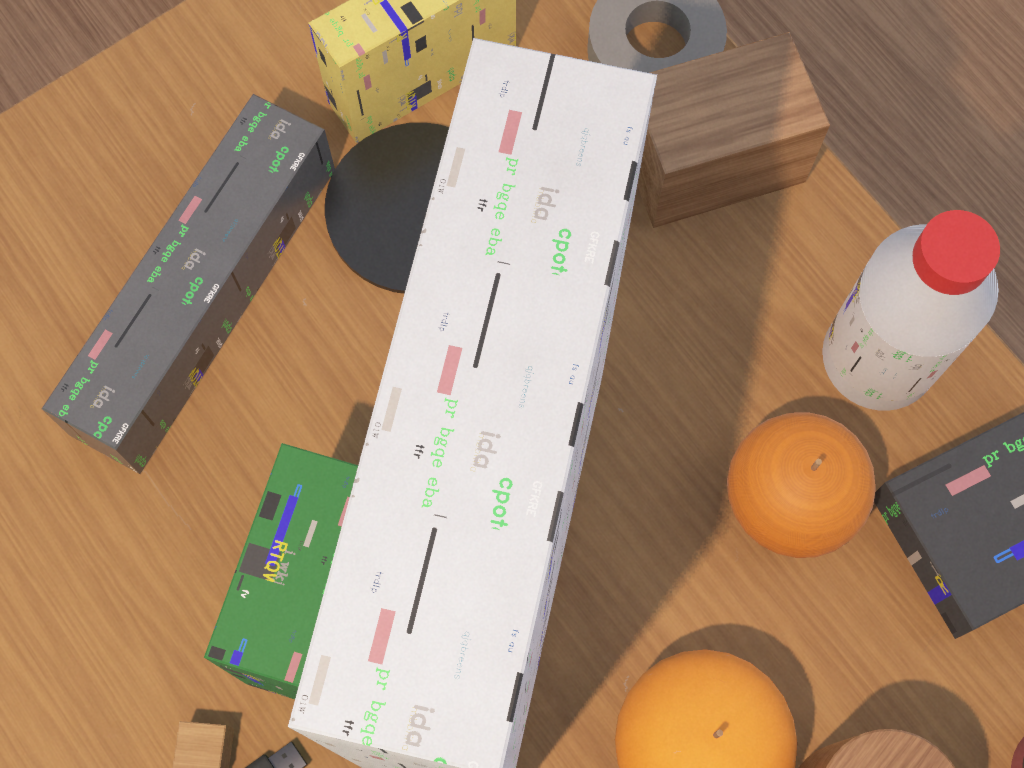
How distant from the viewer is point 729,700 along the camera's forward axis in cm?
56.2

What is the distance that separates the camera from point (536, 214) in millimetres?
396

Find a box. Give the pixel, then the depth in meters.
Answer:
(400, 53), 0.660 meters

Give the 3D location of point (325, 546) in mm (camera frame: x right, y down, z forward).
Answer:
(-71, 62, 553)

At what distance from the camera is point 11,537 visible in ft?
2.130

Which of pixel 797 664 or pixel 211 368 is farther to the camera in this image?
pixel 211 368

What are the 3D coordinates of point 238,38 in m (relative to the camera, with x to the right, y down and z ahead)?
(-0.137, -0.173, 0.727)

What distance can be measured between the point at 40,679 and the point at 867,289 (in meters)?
0.389

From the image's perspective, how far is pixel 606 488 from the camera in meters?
0.656

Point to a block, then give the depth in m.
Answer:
(729, 130), 0.645 m

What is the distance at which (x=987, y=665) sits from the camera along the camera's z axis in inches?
24.85

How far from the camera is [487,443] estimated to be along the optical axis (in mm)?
376

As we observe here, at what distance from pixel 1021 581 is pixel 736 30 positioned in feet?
3.788

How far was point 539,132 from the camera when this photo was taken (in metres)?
0.404

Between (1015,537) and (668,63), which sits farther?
(668,63)

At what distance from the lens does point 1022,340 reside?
1.543 metres

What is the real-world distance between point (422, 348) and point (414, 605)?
0.224ft

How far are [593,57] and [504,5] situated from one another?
2.21 inches

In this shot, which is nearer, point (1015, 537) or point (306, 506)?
point (306, 506)
